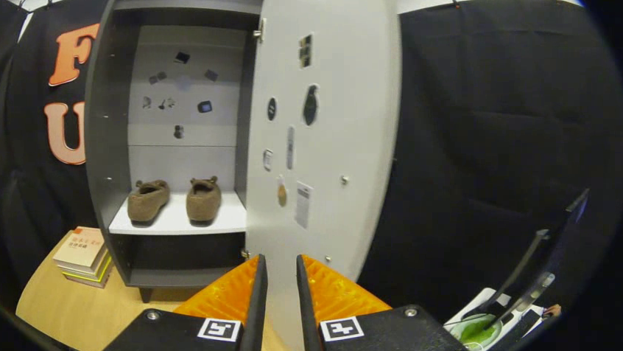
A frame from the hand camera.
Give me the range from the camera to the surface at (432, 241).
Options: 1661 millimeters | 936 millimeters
936 millimeters
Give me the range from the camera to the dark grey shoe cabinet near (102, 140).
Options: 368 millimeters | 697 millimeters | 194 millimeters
368 millimeters
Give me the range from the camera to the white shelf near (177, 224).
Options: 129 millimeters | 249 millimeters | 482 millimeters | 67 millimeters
482 millimeters
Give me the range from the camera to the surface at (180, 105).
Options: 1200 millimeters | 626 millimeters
626 millimeters
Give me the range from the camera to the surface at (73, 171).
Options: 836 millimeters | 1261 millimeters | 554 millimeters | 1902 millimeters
554 millimeters
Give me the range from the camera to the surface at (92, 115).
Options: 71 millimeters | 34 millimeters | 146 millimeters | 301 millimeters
301 millimeters
